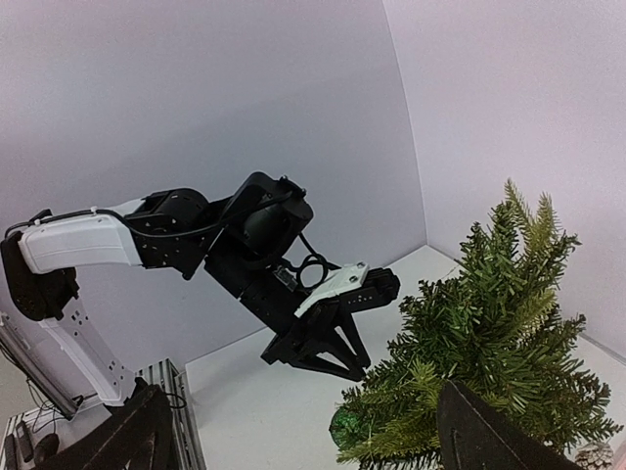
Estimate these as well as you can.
In the comparison between the spot at pixel <494, 388> and the spot at pixel <315, 167>, the closer to the camera is the spot at pixel <494, 388>.
The straight-line distance between the spot at pixel <61, 118> and the spot at pixel <494, 388> is 70.5 centimeters.
The estimated depth of the spot at pixel <438, 324> from the camera is 25.0 centimeters.
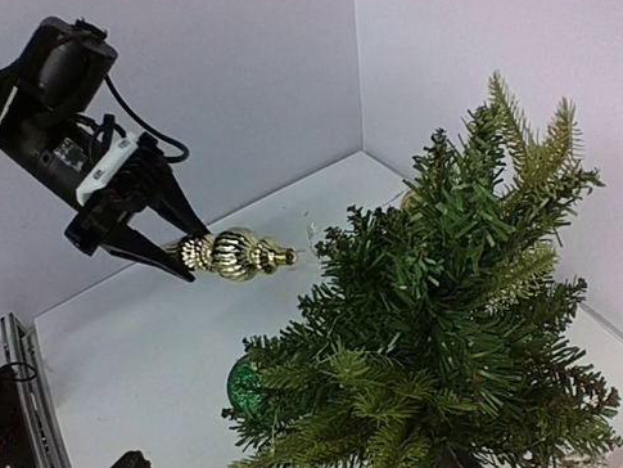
In the comparison between the spot at pixel <490, 252> and the spot at pixel <144, 298>, the closer to the camera is the spot at pixel <490, 252>.
The straight-line distance between the spot at pixel <144, 298> and the spot at pixel <396, 466> is 59.9 centimeters.
The estimated depth of the spot at pixel <344, 35> from the camera is 72.7 centimeters.
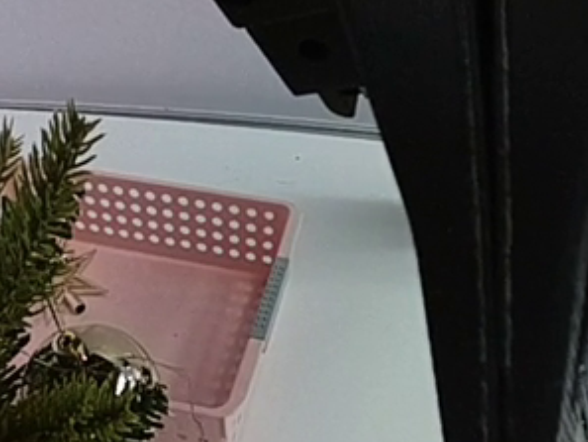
In the comparison between the spot at pixel <252, 280> and the spot at pixel <0, 294>, the closer to the camera is the spot at pixel <0, 294>.
The straight-line distance between the spot at pixel <288, 22> and the spot at pixel <28, 240> is 8.5 centimeters.
The estimated depth of the spot at pixel <28, 240> from the camera is 15.7 centimeters.
